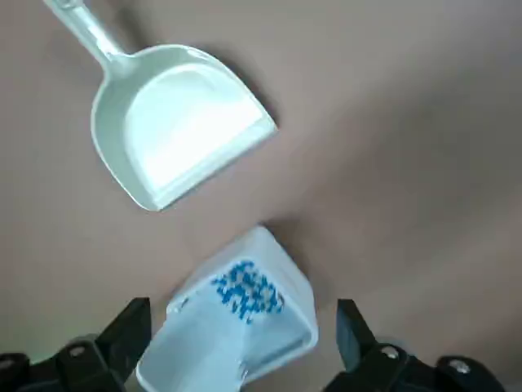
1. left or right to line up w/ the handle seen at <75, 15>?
left
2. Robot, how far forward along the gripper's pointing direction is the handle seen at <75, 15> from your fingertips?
23 centimeters
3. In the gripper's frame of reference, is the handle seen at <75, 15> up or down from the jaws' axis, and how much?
23 centimeters up
